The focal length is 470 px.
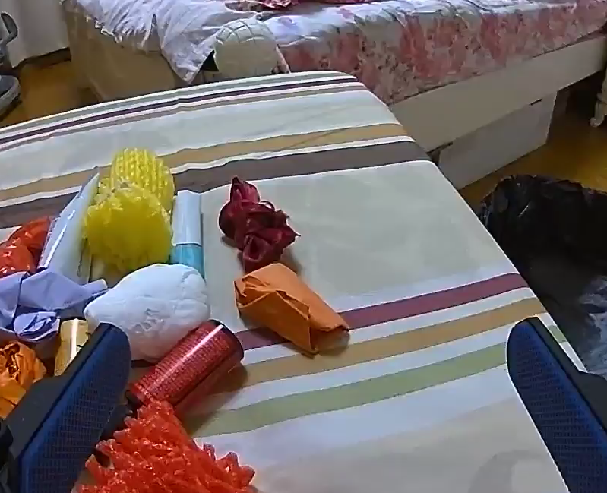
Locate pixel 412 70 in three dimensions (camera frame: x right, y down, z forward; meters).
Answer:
(0.219, -0.352, 0.872)

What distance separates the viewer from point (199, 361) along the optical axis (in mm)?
188

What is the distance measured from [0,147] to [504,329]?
452 mm

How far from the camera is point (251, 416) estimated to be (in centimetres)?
18.9

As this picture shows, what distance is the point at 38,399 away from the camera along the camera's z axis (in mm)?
79

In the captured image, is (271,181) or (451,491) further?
(271,181)

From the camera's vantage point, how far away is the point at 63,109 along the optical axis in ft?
6.313

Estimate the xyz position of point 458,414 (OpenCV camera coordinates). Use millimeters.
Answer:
(66, 74, 186)

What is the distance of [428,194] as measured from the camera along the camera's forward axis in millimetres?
305

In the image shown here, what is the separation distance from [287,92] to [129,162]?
223 mm

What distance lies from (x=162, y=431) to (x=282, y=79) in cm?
40.0

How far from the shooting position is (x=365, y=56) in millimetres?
778

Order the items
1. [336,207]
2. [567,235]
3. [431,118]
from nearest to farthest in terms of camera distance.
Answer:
[336,207] < [567,235] < [431,118]

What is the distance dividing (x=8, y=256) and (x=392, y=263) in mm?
207

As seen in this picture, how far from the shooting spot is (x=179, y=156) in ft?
1.131

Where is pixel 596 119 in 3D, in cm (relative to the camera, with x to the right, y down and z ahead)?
(122.2, -50.1, 160.7)

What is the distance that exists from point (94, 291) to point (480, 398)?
192 mm

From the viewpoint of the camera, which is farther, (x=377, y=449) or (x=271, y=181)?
(x=271, y=181)

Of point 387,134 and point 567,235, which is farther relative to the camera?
point 567,235

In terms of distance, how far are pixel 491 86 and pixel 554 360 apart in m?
1.162

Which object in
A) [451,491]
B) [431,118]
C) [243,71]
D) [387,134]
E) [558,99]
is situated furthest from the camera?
[558,99]

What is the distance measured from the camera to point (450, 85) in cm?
97.5

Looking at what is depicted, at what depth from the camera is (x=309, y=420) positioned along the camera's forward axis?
187mm
